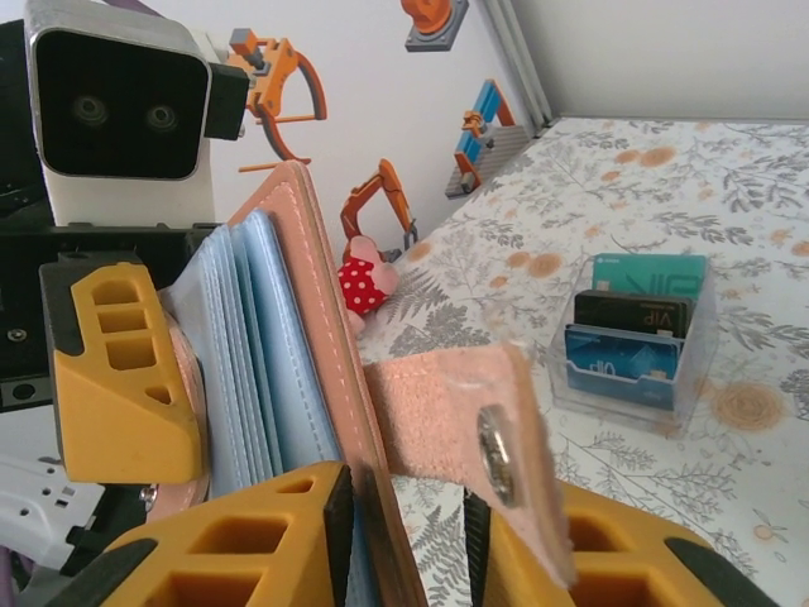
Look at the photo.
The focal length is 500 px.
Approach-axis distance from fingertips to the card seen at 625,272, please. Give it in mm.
approx. 313 millimeters
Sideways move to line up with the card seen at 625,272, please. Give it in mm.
right: 182 millimeters
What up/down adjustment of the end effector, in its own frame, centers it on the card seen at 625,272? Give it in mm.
down: 88 millimeters
